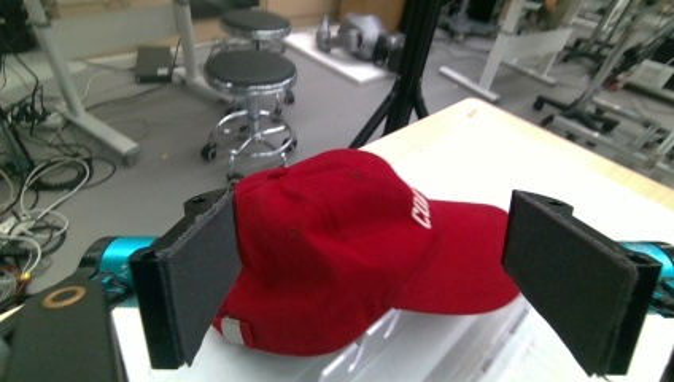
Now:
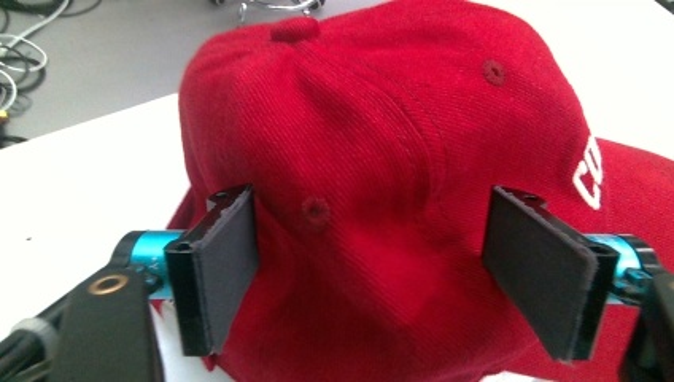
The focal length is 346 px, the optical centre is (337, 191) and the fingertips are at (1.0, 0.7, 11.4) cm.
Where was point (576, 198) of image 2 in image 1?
[416, 223]
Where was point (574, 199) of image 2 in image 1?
[415, 224]
